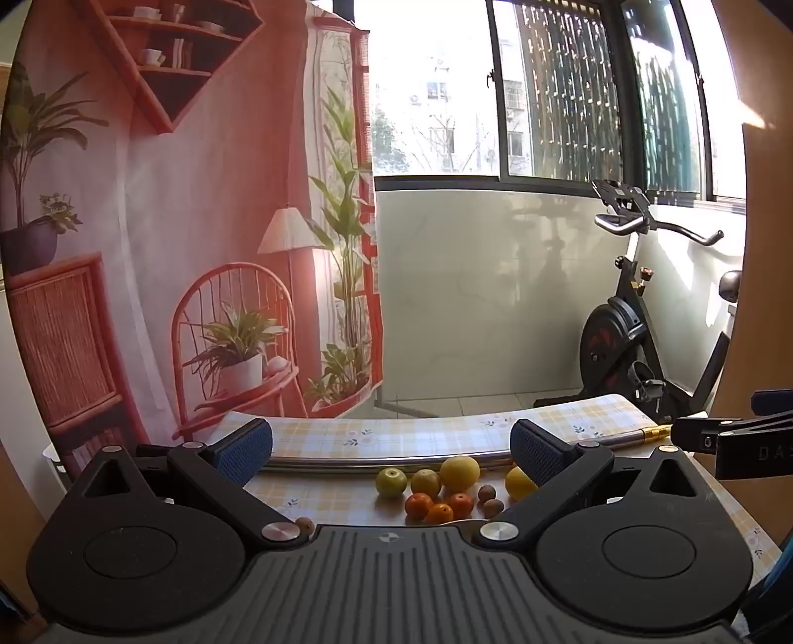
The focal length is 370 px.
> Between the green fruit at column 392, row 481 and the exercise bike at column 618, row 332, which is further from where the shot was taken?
The exercise bike
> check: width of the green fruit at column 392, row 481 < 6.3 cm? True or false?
True
